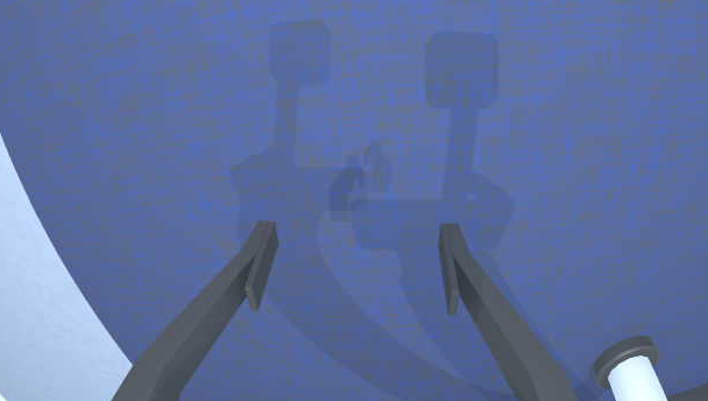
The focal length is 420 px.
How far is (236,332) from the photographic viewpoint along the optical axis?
445 millimetres

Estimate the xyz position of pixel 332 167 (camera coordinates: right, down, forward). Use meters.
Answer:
(-0.017, -0.026, 0.323)

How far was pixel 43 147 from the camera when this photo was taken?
0.34m

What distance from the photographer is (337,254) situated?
369 mm

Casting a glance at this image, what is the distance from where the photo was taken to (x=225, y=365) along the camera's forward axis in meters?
0.48

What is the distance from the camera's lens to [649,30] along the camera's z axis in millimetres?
236

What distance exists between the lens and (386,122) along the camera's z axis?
0.984ft

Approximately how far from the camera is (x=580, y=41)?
0.25m

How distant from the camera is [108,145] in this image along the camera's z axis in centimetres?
33.3

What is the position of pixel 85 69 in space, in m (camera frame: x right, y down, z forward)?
(-0.233, -0.108, 0.297)

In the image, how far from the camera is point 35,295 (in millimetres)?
1815

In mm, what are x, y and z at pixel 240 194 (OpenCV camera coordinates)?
(-96, -5, 345)

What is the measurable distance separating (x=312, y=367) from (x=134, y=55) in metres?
0.38
